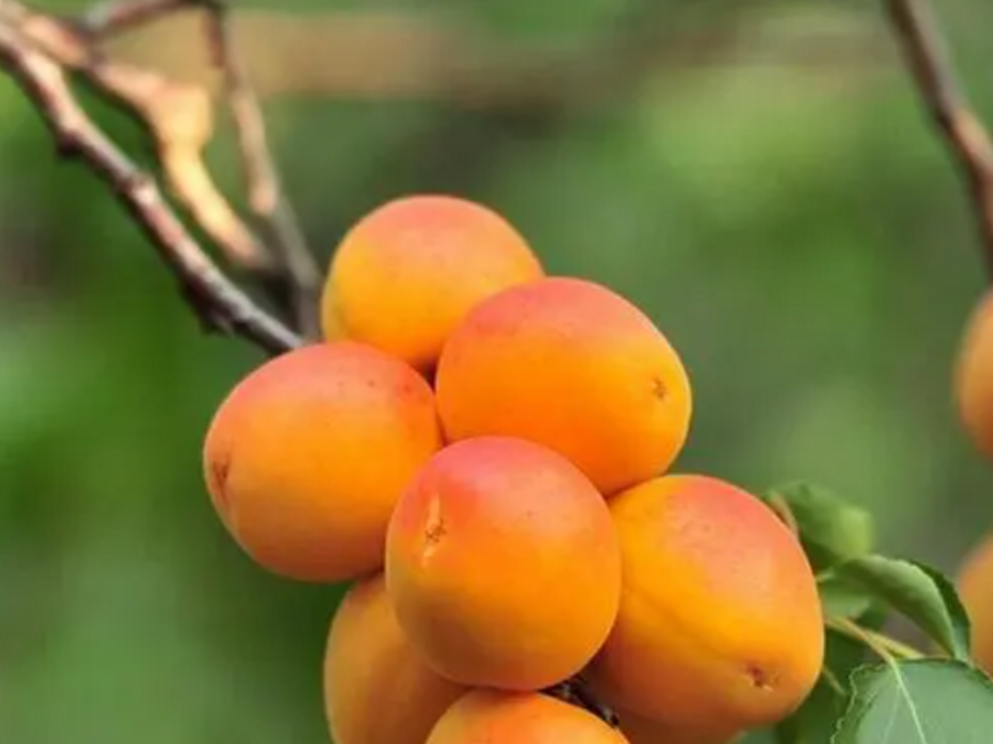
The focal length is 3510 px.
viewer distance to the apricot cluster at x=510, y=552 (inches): 22.8
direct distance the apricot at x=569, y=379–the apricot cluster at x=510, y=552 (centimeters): 3.8
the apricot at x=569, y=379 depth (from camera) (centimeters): 60.2
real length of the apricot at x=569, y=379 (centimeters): 4.3
